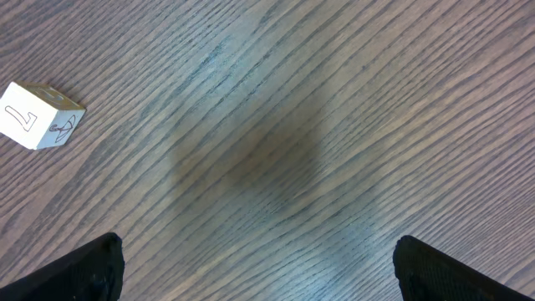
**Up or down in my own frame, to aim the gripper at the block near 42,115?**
up

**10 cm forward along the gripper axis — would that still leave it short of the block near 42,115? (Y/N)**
N

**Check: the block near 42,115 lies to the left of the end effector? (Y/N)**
Y

